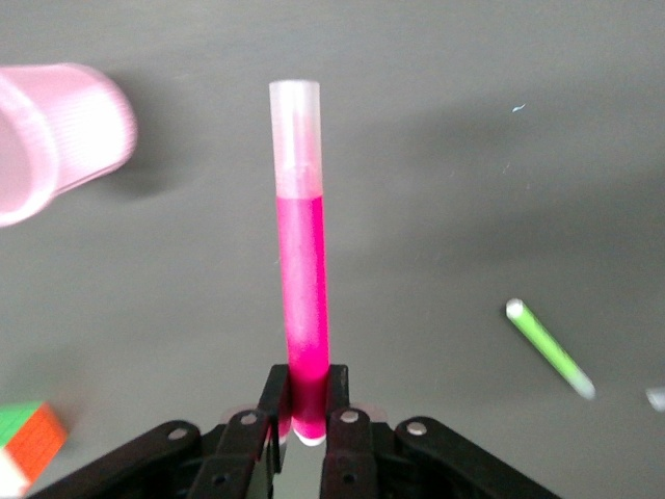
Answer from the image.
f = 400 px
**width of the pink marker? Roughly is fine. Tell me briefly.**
Probably around 15 millimetres.

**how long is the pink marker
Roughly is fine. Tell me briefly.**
I'd put the pink marker at 125 millimetres.

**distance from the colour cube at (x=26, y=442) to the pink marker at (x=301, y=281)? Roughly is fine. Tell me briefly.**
Estimated: 463 millimetres.

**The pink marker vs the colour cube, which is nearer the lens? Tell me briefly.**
It's the pink marker.

